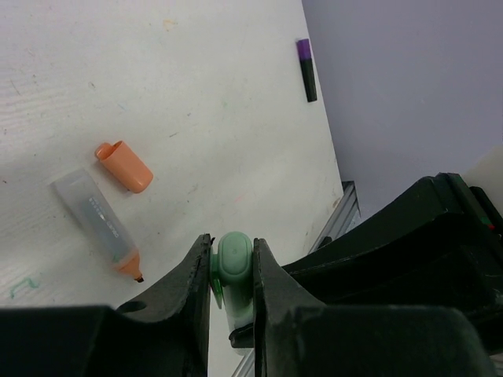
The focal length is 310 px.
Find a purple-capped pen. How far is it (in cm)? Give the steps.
Position in the image: (306, 68)
Opposite edges: (302, 39), (313, 101)
Size in the image = sqrt((313 - 302)^2 + (101 - 39)^2) = 63 px
True size ≈ 10.5 cm
Depth = focal length * true size / size in the image = 310 * 10.5 / 63 = 51.7 cm
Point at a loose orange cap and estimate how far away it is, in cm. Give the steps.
Position in the image: (126, 166)
Opposite edges: (103, 143), (146, 187)
Size in the image = sqrt((146 - 103)^2 + (187 - 143)^2) = 62 px
True size ≈ 4.6 cm
Depth = focal length * true size / size in the image = 310 * 4.6 / 62 = 23.0 cm
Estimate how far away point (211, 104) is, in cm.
34.1
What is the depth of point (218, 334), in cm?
33.7
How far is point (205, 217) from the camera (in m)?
0.328
